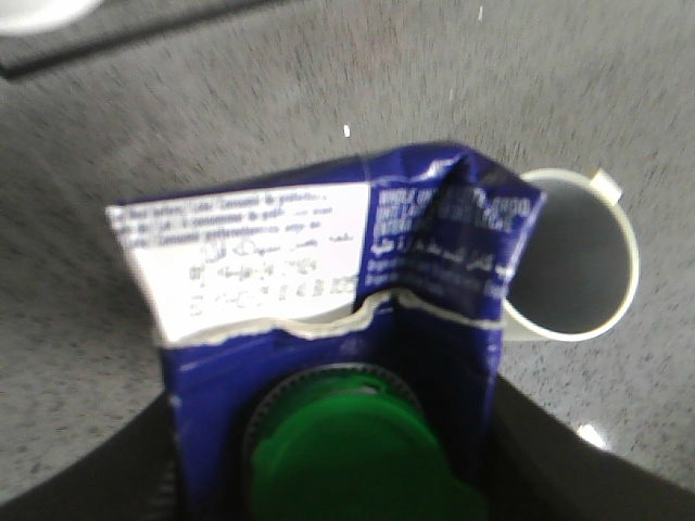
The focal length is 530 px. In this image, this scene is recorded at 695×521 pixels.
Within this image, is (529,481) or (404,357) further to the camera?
(404,357)

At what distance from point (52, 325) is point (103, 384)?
43mm

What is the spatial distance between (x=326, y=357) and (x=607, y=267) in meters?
0.236

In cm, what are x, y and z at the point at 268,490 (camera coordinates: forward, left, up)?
(7.4, 1.1, -3.5)

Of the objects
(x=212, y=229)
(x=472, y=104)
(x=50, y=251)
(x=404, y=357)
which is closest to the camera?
(x=212, y=229)

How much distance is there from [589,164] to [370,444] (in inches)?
14.55

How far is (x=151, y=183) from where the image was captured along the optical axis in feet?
1.061

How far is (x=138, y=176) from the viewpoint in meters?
0.323

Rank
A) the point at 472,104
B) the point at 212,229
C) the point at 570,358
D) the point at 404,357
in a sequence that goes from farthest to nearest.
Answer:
the point at 472,104 → the point at 570,358 → the point at 404,357 → the point at 212,229

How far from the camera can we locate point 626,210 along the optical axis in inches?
15.35

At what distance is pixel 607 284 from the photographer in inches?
10.74

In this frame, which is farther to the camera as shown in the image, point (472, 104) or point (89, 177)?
point (472, 104)

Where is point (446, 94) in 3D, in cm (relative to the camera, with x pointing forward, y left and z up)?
(38.7, -7.1, 10.3)

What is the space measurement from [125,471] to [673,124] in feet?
1.511

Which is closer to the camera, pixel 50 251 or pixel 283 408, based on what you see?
pixel 283 408

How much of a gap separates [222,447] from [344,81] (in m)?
0.323

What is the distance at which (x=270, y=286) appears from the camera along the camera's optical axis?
0.075 metres

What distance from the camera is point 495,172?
0.253 ft

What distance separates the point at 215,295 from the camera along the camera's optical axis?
0.072 metres

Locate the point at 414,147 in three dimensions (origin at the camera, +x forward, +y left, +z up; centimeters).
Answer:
(8.1, -1.0, 1.4)

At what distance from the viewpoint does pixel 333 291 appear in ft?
0.267

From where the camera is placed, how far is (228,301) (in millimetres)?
73

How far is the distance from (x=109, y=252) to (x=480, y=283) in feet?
0.920
